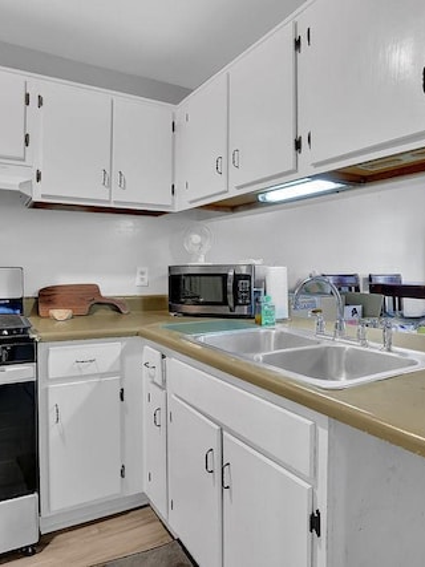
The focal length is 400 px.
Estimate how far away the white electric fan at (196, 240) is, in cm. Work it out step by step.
Edge pixels: (196, 222), (196, 263)
Physical size ≈ 26.8 cm
Size in the image = 263 − 222 = 41 px
Distance from the camera = focal length × physical size ÷ size in the image = 400 × 26.8 ÷ 41 = 261.5 cm
